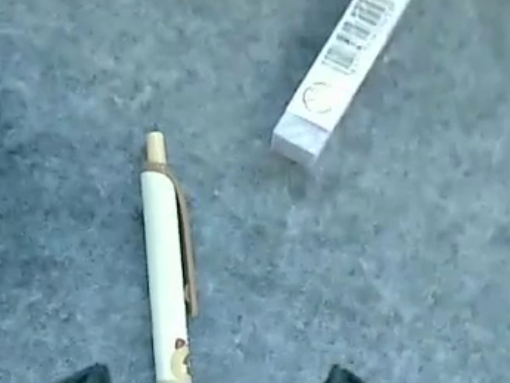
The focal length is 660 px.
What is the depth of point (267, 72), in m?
0.216
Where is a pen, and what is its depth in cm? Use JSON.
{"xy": [164, 348], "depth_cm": 19.6}
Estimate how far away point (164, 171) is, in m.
0.206
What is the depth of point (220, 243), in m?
0.209
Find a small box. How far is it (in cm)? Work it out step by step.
Location: (341, 47)
Opposite edges: (317, 56), (361, 83)
Span in the image = sqrt((361 - 317)^2 + (83 - 56)^2) = 52 px
Physical span ≈ 1.5 cm
Depth = focal length * physical span / span in the image = 660 * 1.5 / 52 = 19.0 cm
